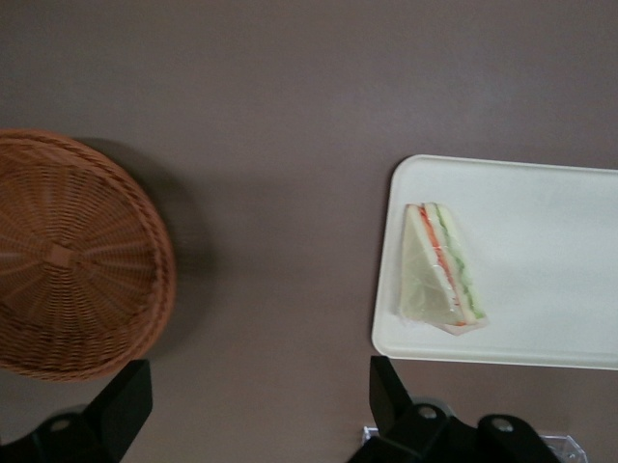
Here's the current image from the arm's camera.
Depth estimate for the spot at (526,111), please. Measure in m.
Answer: Approx. 0.427 meters.
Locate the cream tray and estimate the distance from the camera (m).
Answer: (550,251), 0.468 meters
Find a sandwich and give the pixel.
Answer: (439,265)
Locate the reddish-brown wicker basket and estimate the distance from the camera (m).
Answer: (68,260), 0.447 meters
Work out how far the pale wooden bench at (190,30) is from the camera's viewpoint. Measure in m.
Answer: No pale wooden bench in this image.
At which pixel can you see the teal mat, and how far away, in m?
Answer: Not in view.
